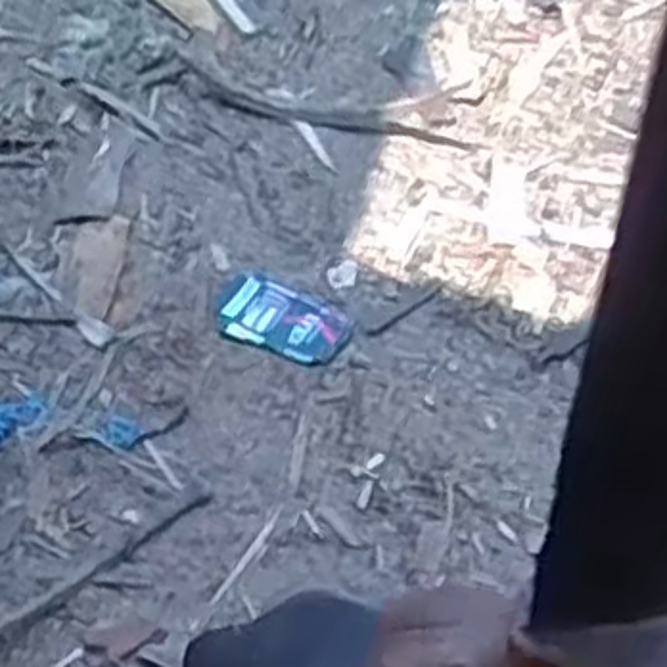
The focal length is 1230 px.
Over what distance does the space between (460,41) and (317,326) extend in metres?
0.452

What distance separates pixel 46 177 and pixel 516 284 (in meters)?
0.445

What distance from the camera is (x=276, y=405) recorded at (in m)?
1.004

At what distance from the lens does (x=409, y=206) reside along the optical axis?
116.8 centimetres

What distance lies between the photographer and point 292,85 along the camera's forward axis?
1.281 m

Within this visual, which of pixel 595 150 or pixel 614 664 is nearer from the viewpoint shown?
pixel 614 664

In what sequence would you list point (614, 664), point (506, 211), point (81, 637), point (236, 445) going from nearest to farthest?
point (614, 664), point (81, 637), point (236, 445), point (506, 211)

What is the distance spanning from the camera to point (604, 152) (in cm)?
124.0

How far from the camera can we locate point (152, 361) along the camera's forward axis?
1.025m

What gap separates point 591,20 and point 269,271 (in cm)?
52.4

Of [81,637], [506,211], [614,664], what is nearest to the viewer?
[614,664]

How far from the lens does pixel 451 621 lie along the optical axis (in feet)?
0.532

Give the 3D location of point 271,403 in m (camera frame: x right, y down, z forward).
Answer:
(-0.051, 0.057, 1.004)

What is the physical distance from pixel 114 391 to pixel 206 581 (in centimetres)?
18.8

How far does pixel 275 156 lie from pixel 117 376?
0.304m

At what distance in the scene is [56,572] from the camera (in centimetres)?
89.4

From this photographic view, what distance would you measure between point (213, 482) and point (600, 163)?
1.727 feet

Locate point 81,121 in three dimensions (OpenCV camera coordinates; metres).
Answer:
(-0.247, -0.208, 1.199)

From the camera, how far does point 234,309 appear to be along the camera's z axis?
106.3cm

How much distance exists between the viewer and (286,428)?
988 mm

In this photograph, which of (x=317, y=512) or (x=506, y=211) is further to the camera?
(x=506, y=211)

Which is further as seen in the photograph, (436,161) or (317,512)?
(436,161)

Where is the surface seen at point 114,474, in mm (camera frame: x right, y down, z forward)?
(-170, 109, 952)
